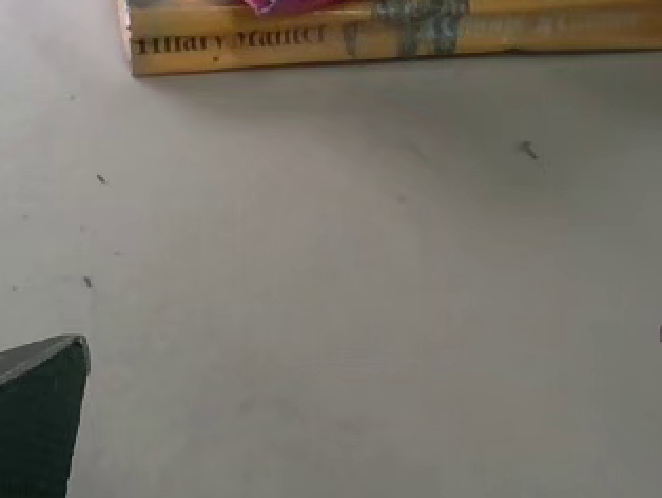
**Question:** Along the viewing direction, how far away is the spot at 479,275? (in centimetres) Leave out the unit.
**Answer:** 20.8

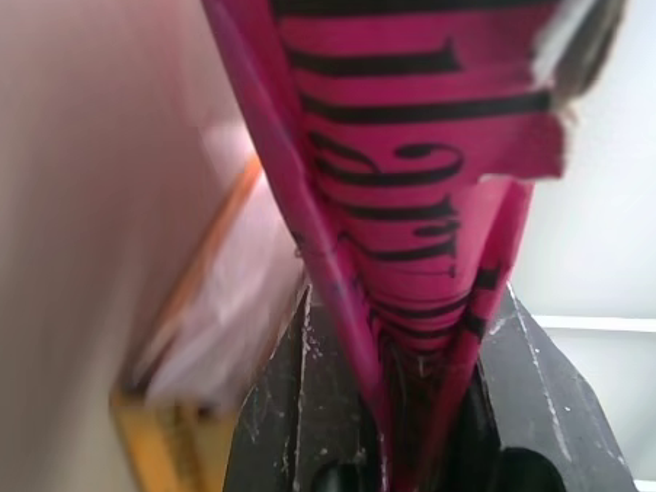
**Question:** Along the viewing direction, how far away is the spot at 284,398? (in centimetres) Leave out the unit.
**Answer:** 6.6

